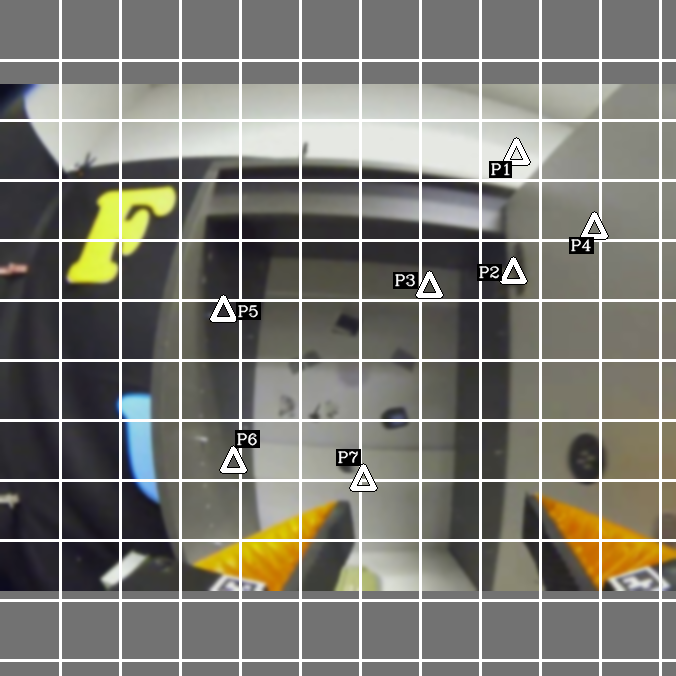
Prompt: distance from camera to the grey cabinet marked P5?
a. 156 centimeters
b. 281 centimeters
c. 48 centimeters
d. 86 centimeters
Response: c

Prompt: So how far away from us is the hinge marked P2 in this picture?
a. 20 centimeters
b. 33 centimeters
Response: b

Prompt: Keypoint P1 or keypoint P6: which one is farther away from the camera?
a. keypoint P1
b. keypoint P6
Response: a

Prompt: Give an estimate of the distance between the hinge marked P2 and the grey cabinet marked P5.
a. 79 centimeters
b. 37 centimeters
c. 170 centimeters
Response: b

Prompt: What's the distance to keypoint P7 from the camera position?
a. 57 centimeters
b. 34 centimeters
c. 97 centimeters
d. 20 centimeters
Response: a

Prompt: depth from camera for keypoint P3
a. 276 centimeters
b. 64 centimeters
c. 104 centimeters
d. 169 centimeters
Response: b

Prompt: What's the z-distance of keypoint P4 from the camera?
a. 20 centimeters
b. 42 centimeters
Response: a

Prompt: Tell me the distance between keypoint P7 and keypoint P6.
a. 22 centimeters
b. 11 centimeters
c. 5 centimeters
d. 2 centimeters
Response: a

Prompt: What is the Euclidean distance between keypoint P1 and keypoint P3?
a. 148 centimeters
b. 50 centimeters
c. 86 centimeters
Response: c

